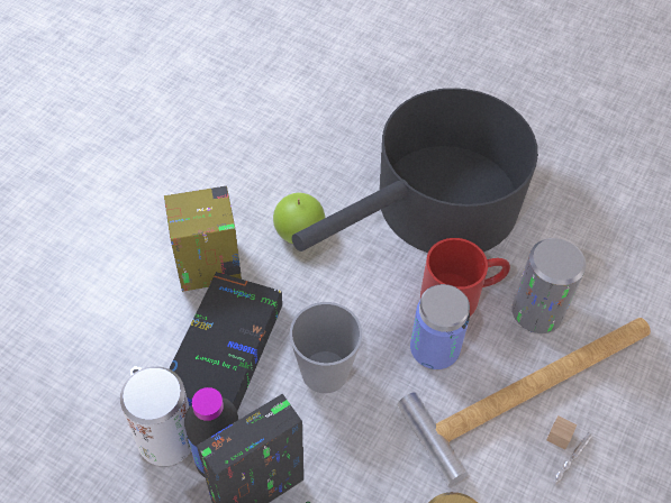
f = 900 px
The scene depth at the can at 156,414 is 925 millimeters.
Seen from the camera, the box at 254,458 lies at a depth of 879 millimeters.
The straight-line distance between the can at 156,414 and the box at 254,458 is 118 millimeters.
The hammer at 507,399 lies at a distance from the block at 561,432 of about 71 millimeters.
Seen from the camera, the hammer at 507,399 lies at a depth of 1049 millimeters.
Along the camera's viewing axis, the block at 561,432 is 1027 millimeters out.
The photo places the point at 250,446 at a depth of 867 millimeters.
